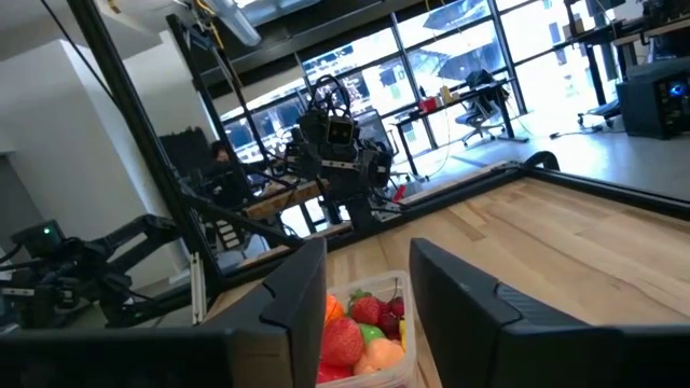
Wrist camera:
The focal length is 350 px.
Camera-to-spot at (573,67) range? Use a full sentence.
Relative to the camera, the spot at (573,67) sits at a depth of 4.04 meters.
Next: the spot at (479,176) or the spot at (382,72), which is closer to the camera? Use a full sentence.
Measured from the camera, the closer of the spot at (479,176) and the spot at (382,72) is the spot at (479,176).
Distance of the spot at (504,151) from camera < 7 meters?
Yes.
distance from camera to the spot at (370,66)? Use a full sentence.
The estimated depth of the spot at (370,66) from the camera is 4.37 meters.
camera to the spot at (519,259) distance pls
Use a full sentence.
The camera sees the spot at (519,259) at a depth of 0.47 meters.
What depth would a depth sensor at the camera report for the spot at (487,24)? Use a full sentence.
The depth of the spot at (487,24) is 4.19 meters.
